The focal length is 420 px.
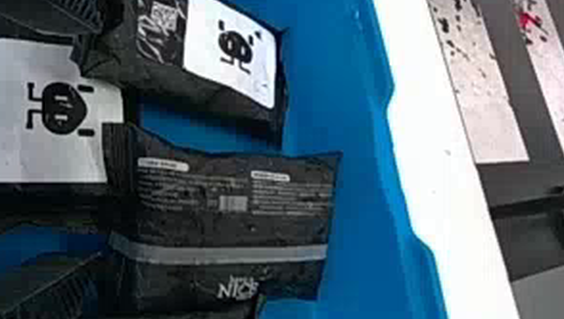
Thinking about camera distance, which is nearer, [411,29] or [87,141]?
[87,141]

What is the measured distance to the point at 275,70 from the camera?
262 mm

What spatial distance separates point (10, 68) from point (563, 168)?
2406 mm

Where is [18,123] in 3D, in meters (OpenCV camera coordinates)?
(-0.111, -0.015, 0.166)

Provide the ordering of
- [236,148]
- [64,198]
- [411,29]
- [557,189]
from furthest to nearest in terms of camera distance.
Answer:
[557,189]
[411,29]
[236,148]
[64,198]

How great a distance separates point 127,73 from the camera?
193 millimetres

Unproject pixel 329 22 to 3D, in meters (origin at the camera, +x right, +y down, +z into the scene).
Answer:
(0.029, -0.087, 0.261)

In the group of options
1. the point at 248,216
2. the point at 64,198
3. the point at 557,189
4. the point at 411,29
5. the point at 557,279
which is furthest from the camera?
the point at 557,189

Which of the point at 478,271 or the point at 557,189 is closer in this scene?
the point at 478,271

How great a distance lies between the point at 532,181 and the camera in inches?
75.23

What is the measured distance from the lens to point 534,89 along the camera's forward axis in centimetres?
215.6

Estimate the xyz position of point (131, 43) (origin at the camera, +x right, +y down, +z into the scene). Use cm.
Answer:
(-7.3, -5.6, 19.4)

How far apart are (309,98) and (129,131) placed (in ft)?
0.413

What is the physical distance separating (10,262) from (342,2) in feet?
0.745

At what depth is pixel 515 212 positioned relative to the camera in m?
1.421

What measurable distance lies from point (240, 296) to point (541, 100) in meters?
2.385

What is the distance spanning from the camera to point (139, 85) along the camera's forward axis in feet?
0.656

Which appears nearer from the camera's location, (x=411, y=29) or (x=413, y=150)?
(x=413, y=150)

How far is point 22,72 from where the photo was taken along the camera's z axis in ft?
0.565

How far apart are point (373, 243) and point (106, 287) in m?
0.139

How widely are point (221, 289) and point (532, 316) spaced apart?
182.5 centimetres

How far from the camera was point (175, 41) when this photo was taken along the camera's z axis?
0.210 meters

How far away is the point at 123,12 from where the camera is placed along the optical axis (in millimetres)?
194
